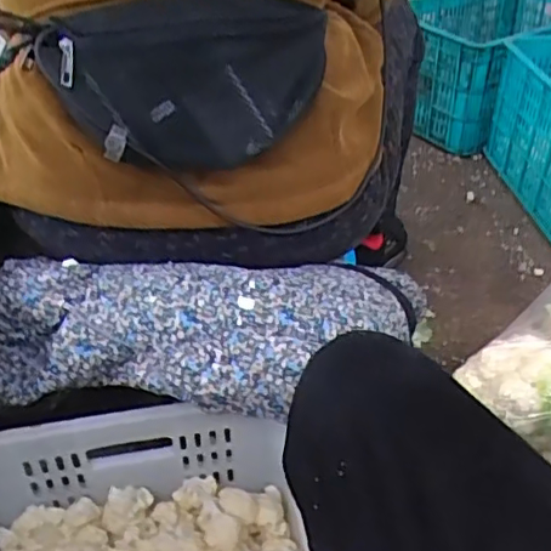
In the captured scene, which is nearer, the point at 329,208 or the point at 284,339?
the point at 284,339

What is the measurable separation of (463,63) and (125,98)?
136.4cm

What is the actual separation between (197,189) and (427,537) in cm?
40.2

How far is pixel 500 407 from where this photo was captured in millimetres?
673

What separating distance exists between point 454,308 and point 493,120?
69.3cm

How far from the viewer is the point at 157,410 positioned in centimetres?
70.8

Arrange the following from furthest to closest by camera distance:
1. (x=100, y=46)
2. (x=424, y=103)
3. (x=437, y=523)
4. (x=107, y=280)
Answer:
(x=424, y=103), (x=107, y=280), (x=100, y=46), (x=437, y=523)

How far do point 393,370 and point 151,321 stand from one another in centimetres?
26.9

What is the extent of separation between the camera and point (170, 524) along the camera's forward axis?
74.8 cm

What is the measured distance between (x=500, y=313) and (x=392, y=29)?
570 mm

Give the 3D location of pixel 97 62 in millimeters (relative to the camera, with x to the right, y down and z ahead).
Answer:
(-154, -184, 616)

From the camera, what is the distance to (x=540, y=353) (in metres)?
0.674

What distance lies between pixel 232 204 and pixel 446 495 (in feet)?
1.226

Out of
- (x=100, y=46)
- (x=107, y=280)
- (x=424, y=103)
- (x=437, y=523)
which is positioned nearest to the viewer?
(x=437, y=523)

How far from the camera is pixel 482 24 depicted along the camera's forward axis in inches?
96.42

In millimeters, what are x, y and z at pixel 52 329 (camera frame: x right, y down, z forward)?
(-219, 53, 694)

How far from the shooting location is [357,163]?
73.3cm

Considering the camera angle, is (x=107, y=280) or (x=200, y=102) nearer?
(x=200, y=102)

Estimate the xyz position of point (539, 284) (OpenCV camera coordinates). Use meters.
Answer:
(0.517, 0.018, 1.346)

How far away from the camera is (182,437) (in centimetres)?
74.2

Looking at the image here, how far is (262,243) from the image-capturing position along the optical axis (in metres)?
0.729

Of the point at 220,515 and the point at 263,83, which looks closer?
the point at 263,83

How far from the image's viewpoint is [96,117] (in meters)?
0.636
